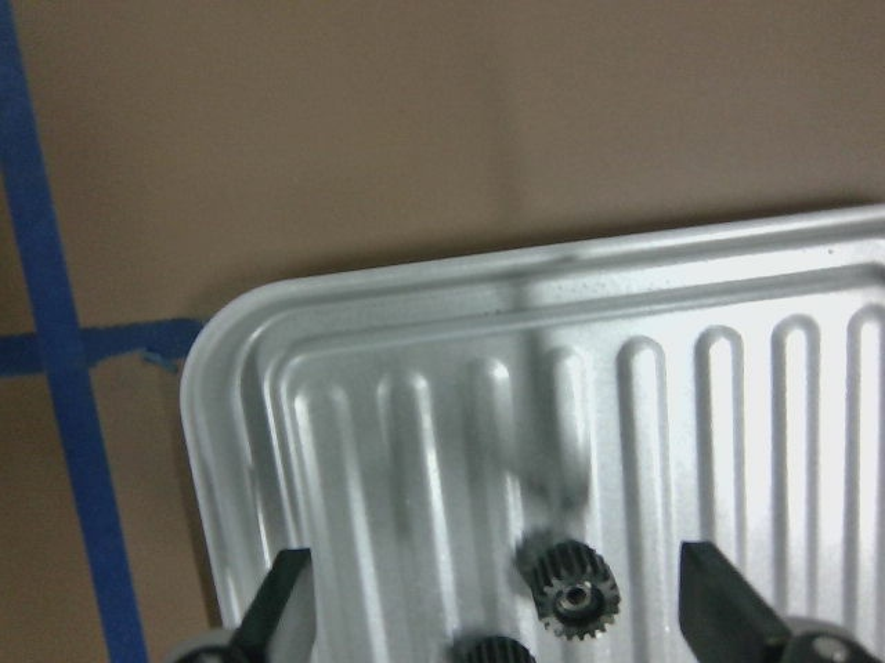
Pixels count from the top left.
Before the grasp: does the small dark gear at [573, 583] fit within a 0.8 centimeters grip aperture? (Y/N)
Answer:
N
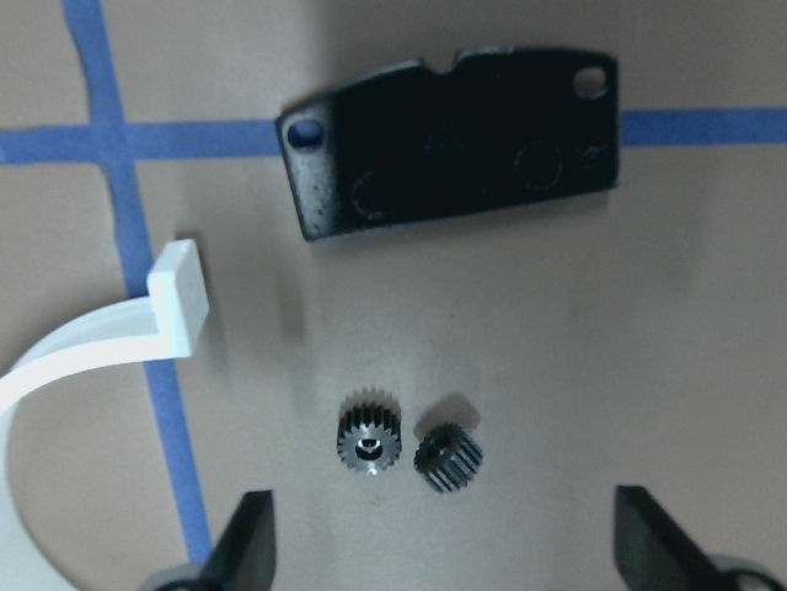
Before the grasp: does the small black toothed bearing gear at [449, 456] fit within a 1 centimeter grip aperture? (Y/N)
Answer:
N
